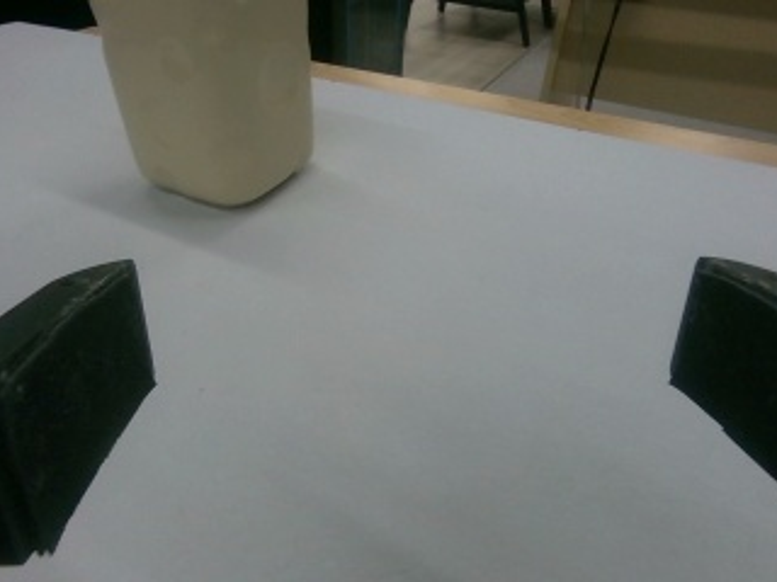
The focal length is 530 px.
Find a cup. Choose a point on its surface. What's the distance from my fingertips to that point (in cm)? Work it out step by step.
Where the fingertips would meet: at (414, 321), depth ≈ 11.2 cm
Cup: at (207, 56), depth ≈ 22.5 cm
Ahead = object depth − fingertip depth = 22.5 − 11.2 = 11.3 cm
Right of the fingertips ≈ -8.0 cm
Down from the fingertips ≈ -10.7 cm
Distance = √(ahead² + right² + down²) = √(11.3² + (-8.0)² + (-10.7)²) = 17.5 cm
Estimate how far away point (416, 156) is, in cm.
33.5
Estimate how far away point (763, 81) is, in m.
1.253
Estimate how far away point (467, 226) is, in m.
0.271
